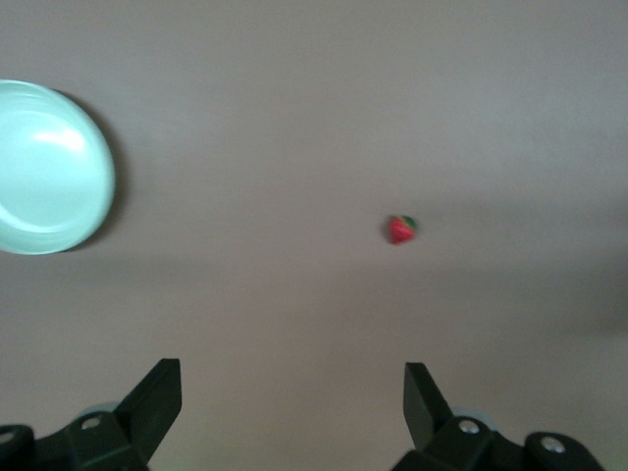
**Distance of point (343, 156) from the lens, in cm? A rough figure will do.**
Approx. 46 centimetres.

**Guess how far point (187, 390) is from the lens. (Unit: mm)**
Approx. 525 millimetres.

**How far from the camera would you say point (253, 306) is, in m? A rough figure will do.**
Approx. 0.50 metres.

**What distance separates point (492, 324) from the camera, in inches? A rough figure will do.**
Approx. 20 inches.

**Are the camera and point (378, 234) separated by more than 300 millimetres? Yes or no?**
Yes.

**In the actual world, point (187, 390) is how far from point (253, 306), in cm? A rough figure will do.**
Approx. 16 centimetres.

